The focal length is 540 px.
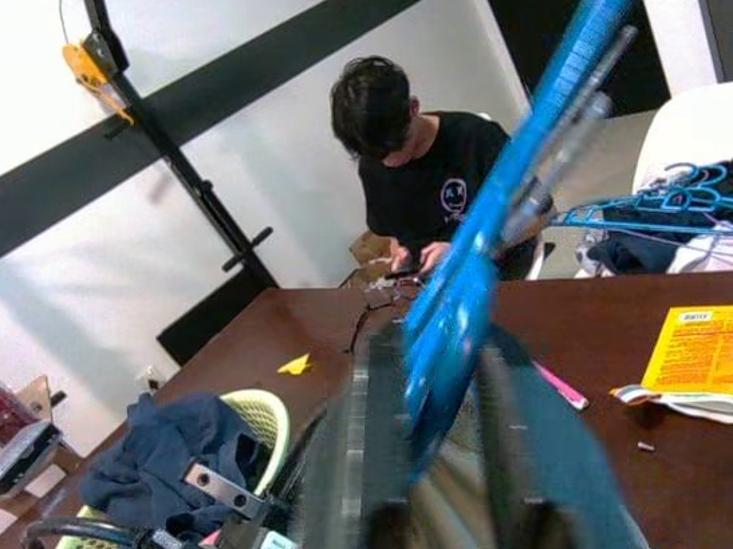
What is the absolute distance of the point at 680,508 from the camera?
410mm

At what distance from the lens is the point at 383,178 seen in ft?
4.398

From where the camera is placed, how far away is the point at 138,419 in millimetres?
716

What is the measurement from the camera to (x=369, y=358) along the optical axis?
9.0 centimetres

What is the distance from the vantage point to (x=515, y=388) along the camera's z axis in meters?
0.082

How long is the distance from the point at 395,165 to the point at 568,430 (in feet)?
3.943

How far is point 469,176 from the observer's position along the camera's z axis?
47.54 inches

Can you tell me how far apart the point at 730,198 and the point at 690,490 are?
55.2 cm

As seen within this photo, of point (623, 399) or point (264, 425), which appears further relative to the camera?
point (264, 425)

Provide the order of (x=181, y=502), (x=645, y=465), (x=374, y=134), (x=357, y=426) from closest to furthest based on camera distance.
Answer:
(x=357, y=426) < (x=645, y=465) < (x=181, y=502) < (x=374, y=134)

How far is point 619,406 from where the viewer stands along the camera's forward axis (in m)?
0.515

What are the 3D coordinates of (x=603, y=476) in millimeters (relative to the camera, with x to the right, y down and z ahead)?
(31, 27, 71)

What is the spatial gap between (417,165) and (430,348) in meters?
1.206

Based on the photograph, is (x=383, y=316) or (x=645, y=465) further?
(x=383, y=316)

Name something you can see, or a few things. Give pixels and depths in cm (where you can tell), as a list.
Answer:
- person (418, 174): 126.9 cm
- blue hanger (452, 309)

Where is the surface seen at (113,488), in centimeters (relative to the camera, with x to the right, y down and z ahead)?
(-30.3, 25.5, 66.6)

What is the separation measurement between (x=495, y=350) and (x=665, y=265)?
0.793 m

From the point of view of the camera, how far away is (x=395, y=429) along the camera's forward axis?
7.5 centimetres
